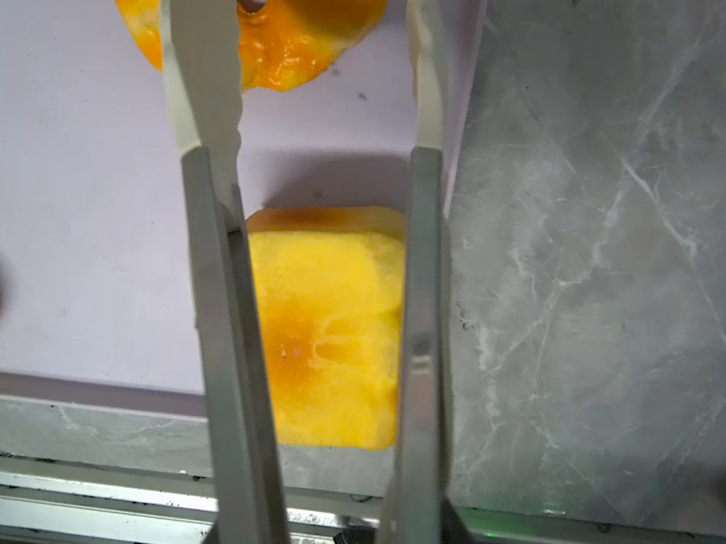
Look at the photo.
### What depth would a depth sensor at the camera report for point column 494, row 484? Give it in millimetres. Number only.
271

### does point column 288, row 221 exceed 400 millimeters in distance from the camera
no

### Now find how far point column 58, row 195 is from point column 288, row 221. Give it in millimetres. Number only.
117

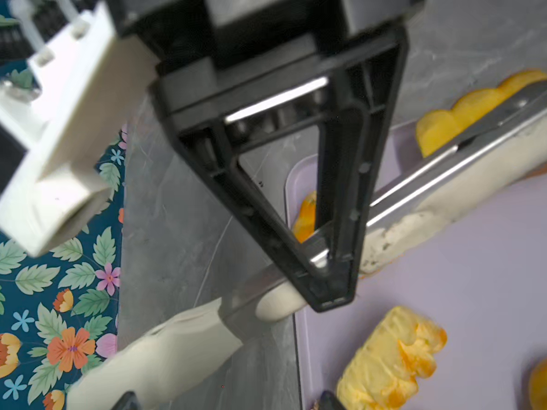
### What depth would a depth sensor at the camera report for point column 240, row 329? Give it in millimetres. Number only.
120

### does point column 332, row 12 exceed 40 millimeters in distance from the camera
yes

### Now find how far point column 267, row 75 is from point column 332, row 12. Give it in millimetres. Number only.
20

